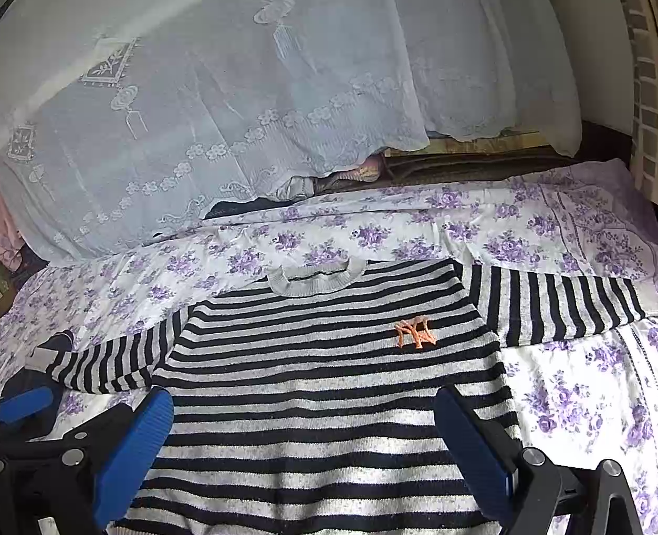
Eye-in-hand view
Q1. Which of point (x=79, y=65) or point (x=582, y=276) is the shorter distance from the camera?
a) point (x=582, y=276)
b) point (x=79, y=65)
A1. a

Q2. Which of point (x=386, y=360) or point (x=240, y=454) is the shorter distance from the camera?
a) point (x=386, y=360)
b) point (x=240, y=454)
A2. b

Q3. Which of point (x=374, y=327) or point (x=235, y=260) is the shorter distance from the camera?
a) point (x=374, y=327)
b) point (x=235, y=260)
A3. a

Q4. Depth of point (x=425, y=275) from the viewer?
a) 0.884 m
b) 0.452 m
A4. b

